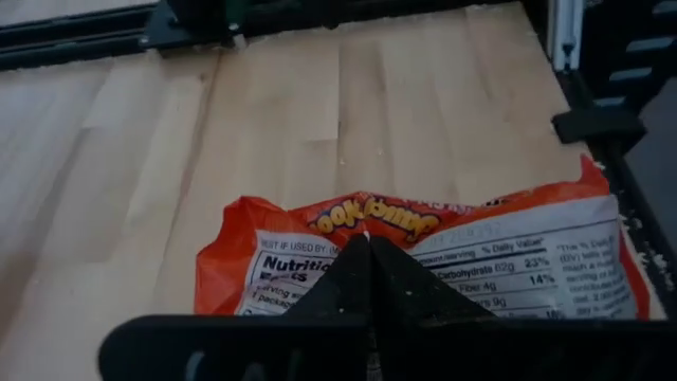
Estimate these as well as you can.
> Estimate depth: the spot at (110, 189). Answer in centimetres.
Roughly 30.5 cm.
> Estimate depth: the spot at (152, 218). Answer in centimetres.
Roughly 28.3 cm.
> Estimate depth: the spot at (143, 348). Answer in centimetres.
Roughly 3.4 cm.
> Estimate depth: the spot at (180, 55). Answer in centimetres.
Roughly 39.6 cm.
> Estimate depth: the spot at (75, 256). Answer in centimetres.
Roughly 27.4 cm.
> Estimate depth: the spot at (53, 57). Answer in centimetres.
Roughly 41.9 cm.
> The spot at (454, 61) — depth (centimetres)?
Roughly 33.2 cm.
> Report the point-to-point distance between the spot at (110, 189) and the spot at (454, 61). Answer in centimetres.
Roughly 34.2 cm.
